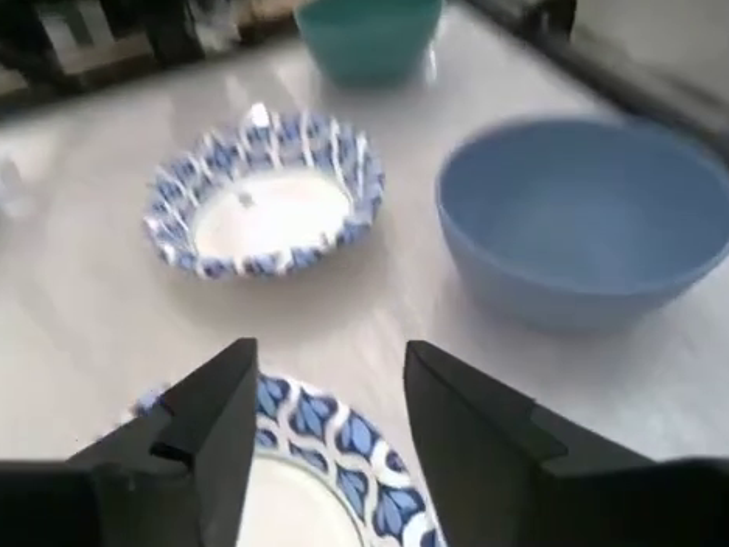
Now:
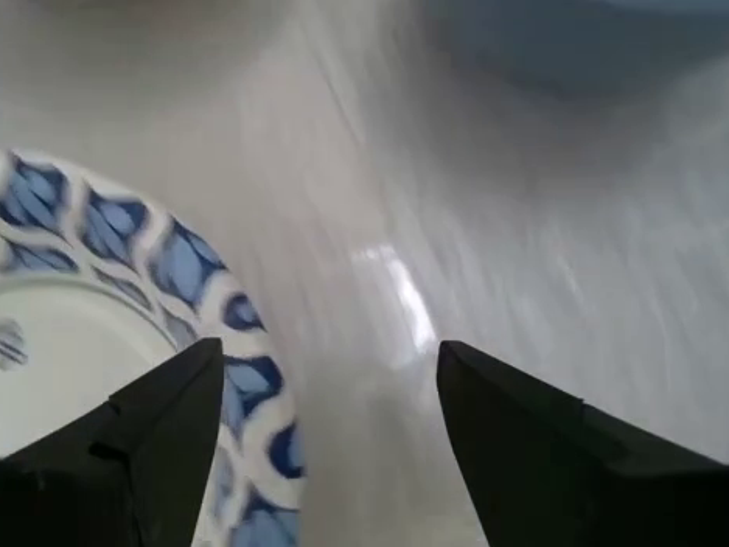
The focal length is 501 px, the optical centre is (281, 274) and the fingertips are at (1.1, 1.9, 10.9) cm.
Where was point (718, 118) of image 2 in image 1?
[682, 347]
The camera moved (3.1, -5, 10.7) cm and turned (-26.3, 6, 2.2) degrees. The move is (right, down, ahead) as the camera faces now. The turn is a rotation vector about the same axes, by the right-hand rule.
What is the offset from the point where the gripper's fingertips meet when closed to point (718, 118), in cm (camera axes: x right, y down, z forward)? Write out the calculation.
Match in image 1: (682, 347)
Lens distortion: small
Corrected for the turn = (682, 347) rotated by (26.3, -6, -2.2) degrees = (616, 100)
Shift in x = 616 − 718 = -102 px
Pixels from centre = 616 − 281 = 335 px
Depth = (focal length × move right − pixels from centre × move ahead) ÷ shift = (501 × 3.1 − 335 × 10.7) ÷ (-102) = (1553.1 − 3584.5) ÷ (-102) = -2031.4 ÷ (-102) = 19.9 cm
Right of the camera ≈ 17.6 cm
Down from the camera ≈ -6.3 cm
From the fingertips = (right, down, depth) − fingertips = (17.6, -6.3, 19.9) − (1.1, 1.9, 10.9) = (16.5, -8.2, 9.0) cm
Between the fingers? no
